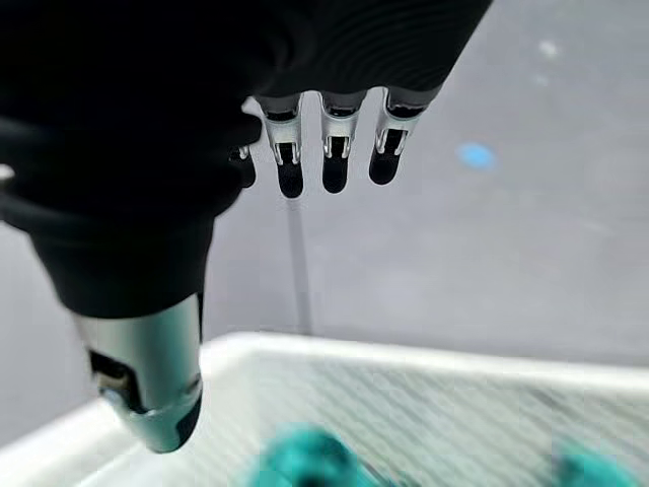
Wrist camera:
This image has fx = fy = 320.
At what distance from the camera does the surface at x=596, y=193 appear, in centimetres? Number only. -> 39.0
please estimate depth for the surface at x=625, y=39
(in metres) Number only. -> 0.358
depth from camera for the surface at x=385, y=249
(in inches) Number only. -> 20.4
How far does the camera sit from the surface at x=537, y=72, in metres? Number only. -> 0.402
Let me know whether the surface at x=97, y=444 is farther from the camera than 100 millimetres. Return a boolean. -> true
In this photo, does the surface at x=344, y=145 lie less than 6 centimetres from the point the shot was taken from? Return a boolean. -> false
